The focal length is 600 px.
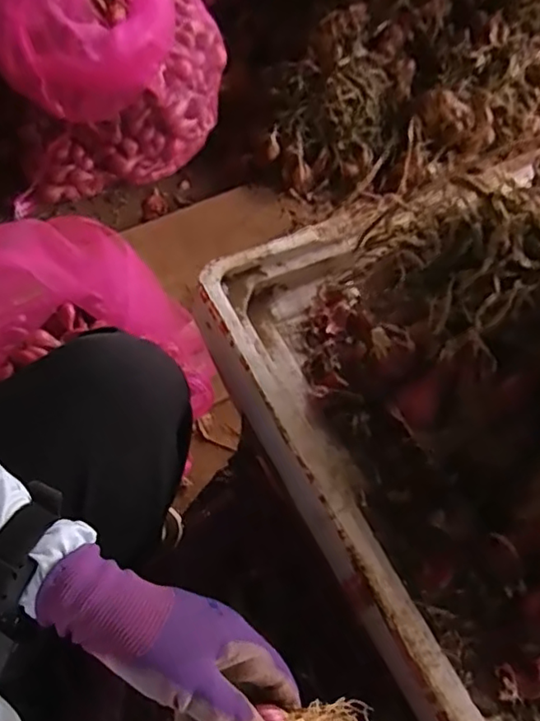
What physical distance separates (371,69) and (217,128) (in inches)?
10.78

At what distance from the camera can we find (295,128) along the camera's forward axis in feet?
3.740

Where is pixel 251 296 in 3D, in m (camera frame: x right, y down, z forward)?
(-0.020, -0.046, 0.521)

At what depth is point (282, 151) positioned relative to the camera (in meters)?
1.151

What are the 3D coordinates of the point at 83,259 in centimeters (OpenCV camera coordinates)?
(-21.5, -10.9, 69.9)

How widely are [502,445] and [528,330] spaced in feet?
0.277

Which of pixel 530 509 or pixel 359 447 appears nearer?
pixel 530 509

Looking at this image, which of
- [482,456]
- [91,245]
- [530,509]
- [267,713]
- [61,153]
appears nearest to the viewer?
[267,713]

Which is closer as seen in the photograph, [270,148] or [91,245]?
[91,245]

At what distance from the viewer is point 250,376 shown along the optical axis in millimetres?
462

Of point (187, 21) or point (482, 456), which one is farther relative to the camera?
point (187, 21)

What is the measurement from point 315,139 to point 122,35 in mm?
368

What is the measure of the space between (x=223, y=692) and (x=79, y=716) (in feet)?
0.672

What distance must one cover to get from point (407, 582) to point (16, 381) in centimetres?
32.5

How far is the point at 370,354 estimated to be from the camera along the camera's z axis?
527 mm

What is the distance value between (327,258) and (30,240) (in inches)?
13.10

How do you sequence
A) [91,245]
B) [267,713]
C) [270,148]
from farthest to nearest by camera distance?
1. [270,148]
2. [91,245]
3. [267,713]

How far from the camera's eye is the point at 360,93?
115.5 cm

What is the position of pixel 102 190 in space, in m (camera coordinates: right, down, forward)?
(-0.304, -0.284, 1.118)

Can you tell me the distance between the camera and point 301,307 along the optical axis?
0.549 meters

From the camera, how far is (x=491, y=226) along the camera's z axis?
443 millimetres

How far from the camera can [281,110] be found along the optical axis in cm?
113.9

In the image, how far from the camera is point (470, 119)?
120.7cm
